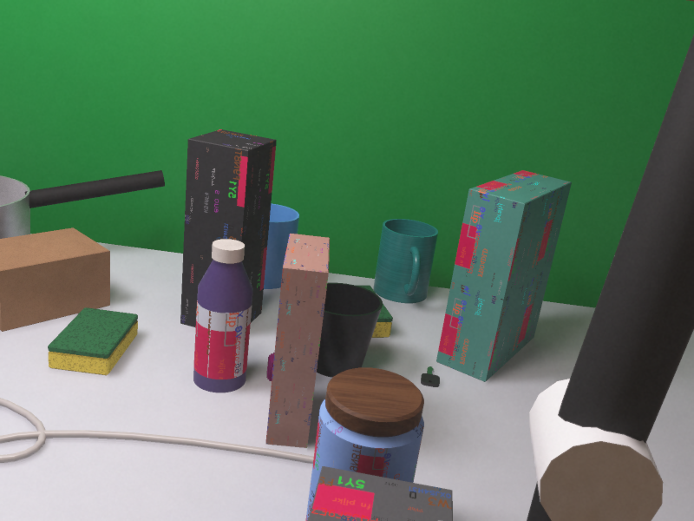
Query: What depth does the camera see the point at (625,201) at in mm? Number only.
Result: 1044
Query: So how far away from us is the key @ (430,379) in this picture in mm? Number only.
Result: 747
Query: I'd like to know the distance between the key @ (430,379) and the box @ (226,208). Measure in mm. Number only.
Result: 284
